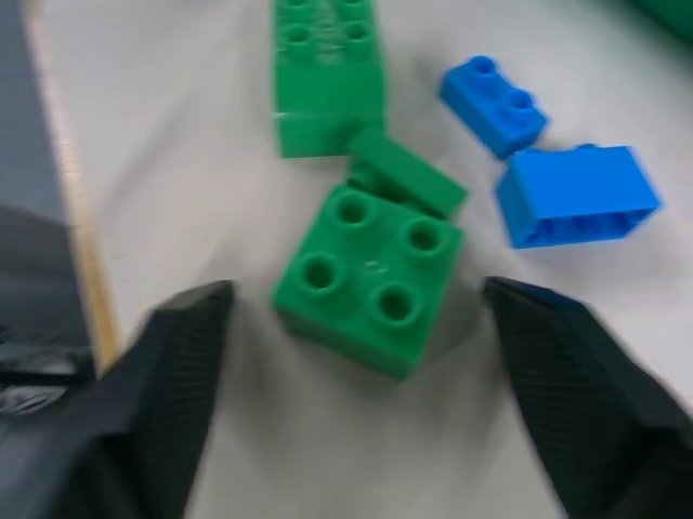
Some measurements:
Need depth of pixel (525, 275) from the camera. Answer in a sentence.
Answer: The distance between the lens and pixel (525, 275) is 11.0cm.
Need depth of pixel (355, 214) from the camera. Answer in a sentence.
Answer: The distance between the lens and pixel (355, 214) is 9.7cm.
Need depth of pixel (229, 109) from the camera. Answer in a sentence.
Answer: The distance between the lens and pixel (229, 109) is 13.2cm.
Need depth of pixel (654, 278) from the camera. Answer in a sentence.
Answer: The distance between the lens and pixel (654, 278) is 10.8cm.
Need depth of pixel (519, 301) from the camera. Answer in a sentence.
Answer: The distance between the lens and pixel (519, 301) is 8.3cm.
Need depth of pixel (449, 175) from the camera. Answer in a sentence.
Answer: The distance between the lens and pixel (449, 175) is 12.4cm.
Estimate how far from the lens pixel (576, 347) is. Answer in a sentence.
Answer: Pixel (576, 347) is at a depth of 6.8cm.
